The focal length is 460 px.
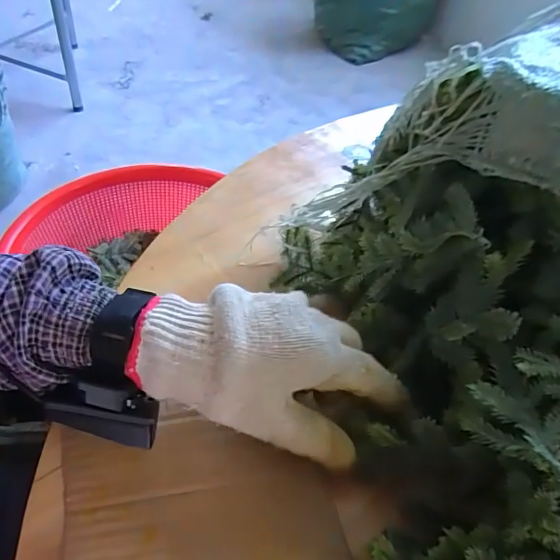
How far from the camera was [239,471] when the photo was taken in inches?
11.60

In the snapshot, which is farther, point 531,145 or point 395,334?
point 395,334

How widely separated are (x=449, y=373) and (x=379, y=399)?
4.9 centimetres

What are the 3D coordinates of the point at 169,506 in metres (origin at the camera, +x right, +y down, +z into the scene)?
(-0.071, 0.144, 0.267)

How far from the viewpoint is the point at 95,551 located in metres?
0.240

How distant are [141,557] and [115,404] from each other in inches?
3.61

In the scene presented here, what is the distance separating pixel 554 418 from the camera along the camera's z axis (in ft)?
0.800

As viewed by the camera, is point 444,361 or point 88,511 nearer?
point 88,511

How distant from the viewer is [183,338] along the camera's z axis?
0.264m

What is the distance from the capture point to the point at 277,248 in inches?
17.28

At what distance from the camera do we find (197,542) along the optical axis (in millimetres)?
256

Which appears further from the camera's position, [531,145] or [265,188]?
[265,188]

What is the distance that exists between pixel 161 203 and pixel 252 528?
62.3cm

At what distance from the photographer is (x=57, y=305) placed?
0.261 metres

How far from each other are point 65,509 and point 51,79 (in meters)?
2.051

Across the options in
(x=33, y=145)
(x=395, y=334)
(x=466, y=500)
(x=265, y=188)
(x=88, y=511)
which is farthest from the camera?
(x=33, y=145)

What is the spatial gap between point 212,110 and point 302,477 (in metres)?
2.066

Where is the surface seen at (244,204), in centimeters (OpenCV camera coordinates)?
(-4.5, -7.7, 49.8)

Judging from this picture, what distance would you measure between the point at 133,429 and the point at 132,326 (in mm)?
65

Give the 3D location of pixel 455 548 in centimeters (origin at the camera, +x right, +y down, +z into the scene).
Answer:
(8.3, 13.5, 23.9)

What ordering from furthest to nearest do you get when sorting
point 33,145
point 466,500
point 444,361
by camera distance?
1. point 33,145
2. point 444,361
3. point 466,500

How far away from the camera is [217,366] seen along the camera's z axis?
0.841 ft

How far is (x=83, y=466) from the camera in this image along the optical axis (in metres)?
0.275
